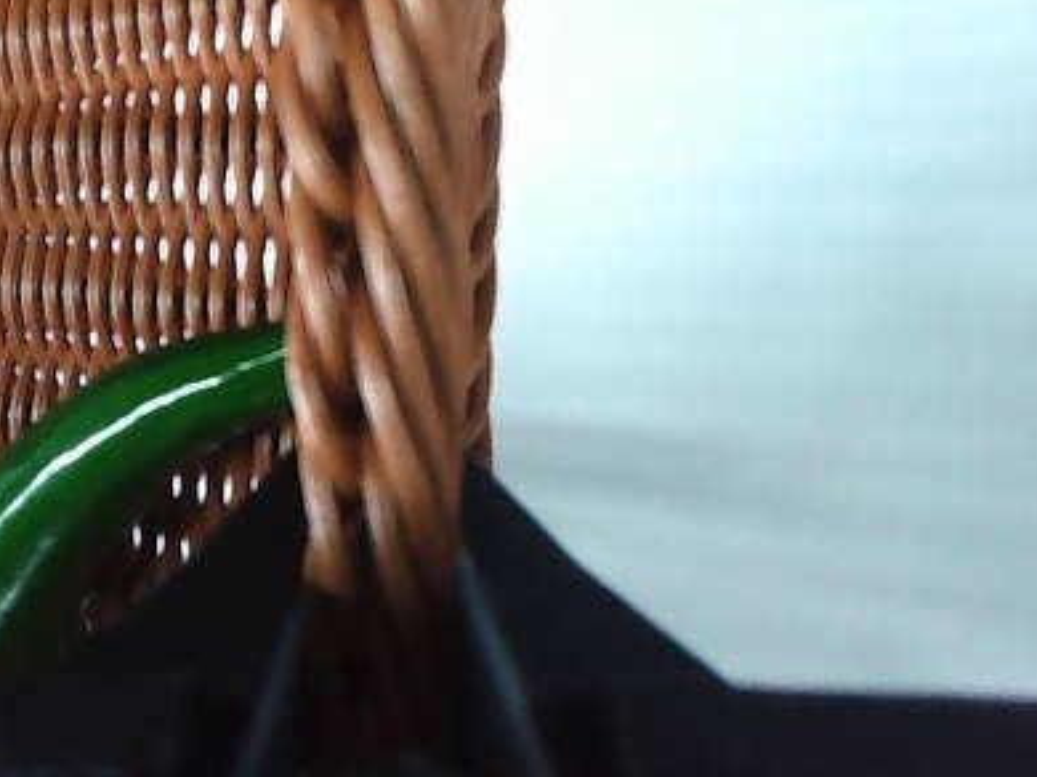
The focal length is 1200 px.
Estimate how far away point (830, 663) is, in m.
0.26
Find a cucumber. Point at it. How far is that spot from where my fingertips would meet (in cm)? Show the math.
Where the fingertips would meet: at (387, 510), depth ≈ 12.3 cm
Cucumber: at (51, 506), depth ≈ 16.0 cm
Ahead = object depth - fingertip depth = 16.0 - 12.3 = 3.7 cm
Right of the fingertips ≈ -4.4 cm
Down from the fingertips ≈ 0.8 cm
Total distance = sqrt(ahead^2 + right^2 + down^2) = sqrt(3.7^2 + (-4.4)^2 + 0.8^2) = 5.8 cm
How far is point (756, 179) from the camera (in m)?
0.30
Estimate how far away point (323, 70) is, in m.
0.10
